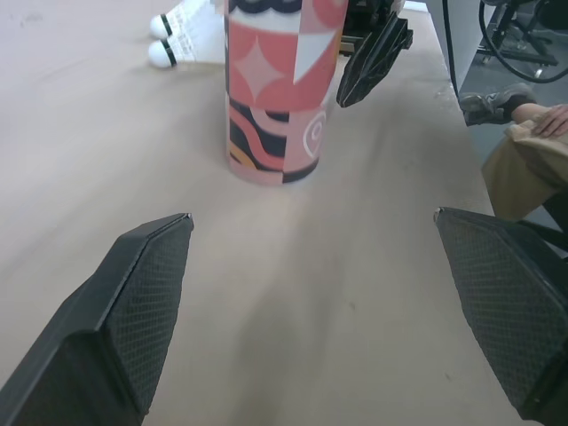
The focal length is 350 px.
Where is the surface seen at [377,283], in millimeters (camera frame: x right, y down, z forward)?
(44, 35, 168)

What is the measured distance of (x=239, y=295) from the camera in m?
0.16

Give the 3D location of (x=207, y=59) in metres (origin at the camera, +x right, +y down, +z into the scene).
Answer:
(-0.080, -0.153, 0.353)

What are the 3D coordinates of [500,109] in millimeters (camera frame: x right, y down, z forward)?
(579, -272, 931)

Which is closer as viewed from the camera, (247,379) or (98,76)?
(247,379)

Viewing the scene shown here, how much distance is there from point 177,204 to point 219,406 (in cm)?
11.2

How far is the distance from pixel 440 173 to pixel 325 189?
0.09m

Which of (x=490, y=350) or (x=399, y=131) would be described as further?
(x=399, y=131)

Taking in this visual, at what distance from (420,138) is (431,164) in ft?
0.12

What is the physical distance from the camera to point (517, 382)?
2.63 inches

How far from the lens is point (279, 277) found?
166 millimetres

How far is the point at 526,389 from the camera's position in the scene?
0.211 feet

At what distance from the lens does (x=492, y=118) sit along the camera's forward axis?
3.099ft

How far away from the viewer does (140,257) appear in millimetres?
69

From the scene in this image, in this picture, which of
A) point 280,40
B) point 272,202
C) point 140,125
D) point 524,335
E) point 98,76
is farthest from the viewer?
point 98,76

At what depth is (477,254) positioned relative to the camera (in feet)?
0.27

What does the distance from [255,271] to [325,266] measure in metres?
0.04

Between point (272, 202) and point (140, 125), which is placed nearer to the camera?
point (272, 202)

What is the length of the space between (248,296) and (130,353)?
95mm

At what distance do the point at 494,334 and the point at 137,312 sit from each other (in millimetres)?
74

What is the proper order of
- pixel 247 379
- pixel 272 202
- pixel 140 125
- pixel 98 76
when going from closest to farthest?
pixel 247 379 → pixel 272 202 → pixel 140 125 → pixel 98 76

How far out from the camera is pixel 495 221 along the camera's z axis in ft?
0.26

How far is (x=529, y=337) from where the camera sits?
0.211 ft
